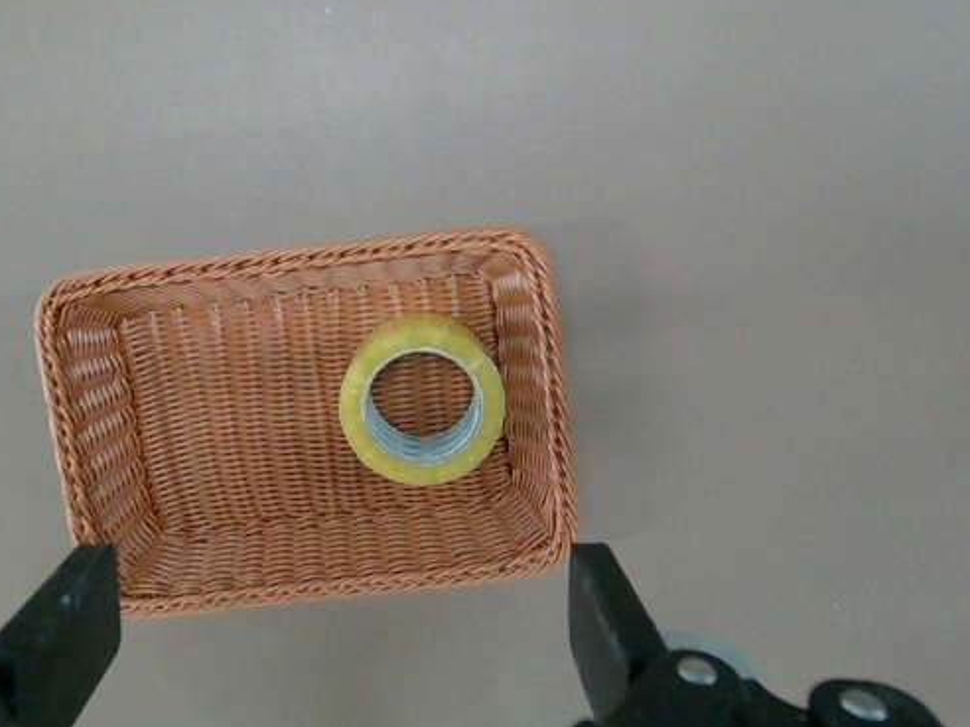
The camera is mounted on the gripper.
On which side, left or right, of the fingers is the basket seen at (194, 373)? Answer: Left
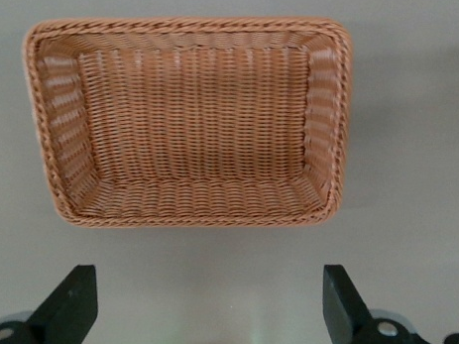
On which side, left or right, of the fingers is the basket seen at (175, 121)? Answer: Left
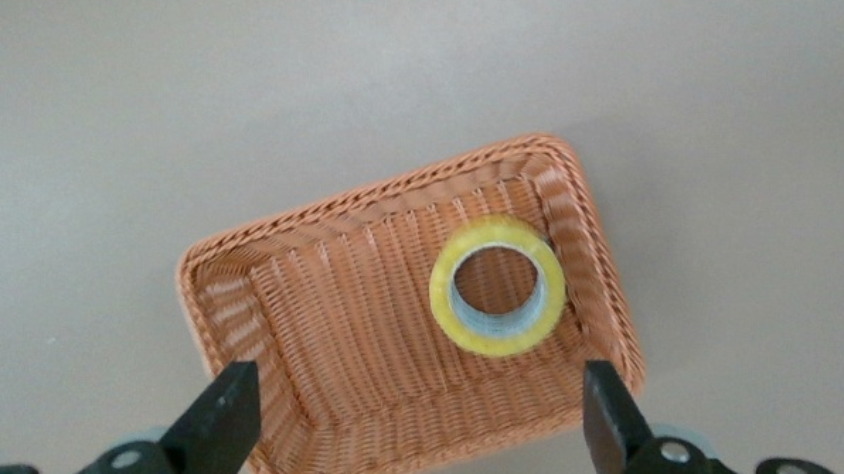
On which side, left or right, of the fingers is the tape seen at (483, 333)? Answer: Right
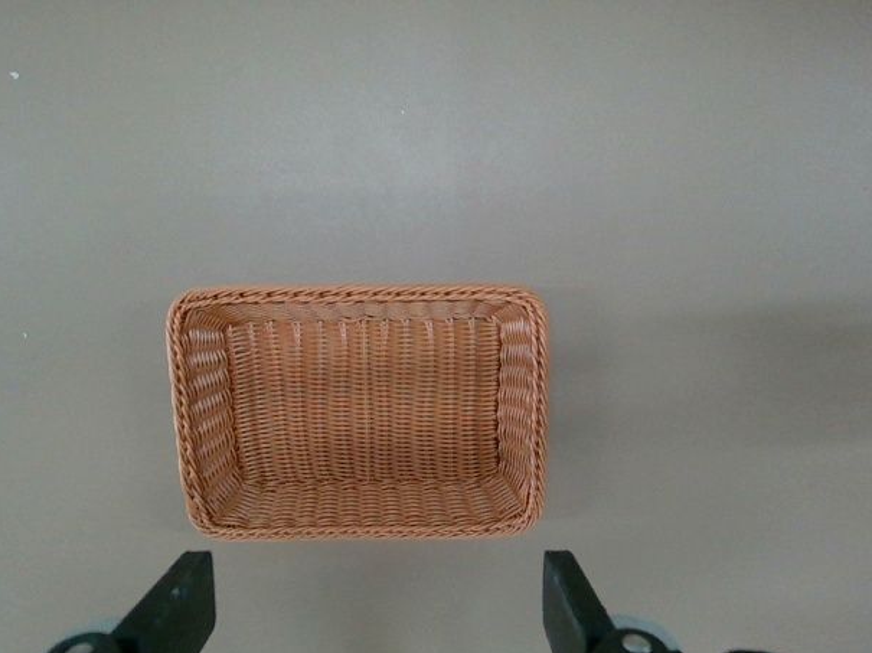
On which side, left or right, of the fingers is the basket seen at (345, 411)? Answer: Left
